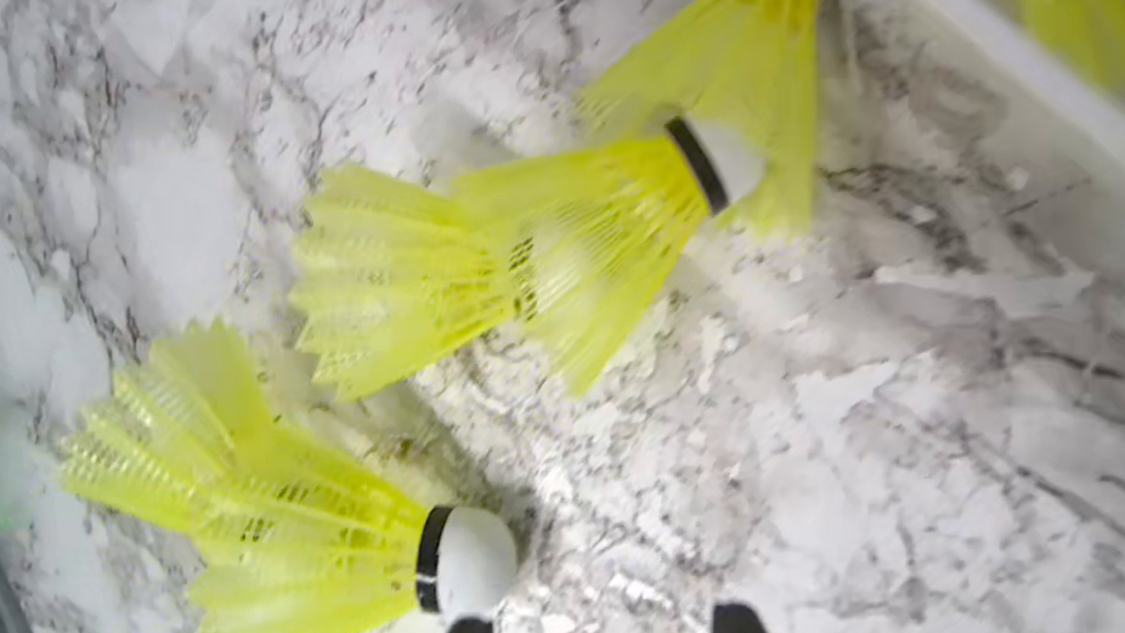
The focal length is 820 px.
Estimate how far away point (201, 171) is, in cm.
31.7
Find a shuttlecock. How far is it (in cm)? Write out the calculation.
Location: (321, 547)
Edges: (95, 405), (395, 619)
Span in the image = sqrt((395 - 95)**2 + (619 - 405)**2) = 369 px
Actual span ~ 10.6 cm
Depth = focal length * actual span / span in the image = 820 * 10.6 / 369 = 23.6 cm
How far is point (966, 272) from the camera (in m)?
0.203
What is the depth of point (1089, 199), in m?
0.195
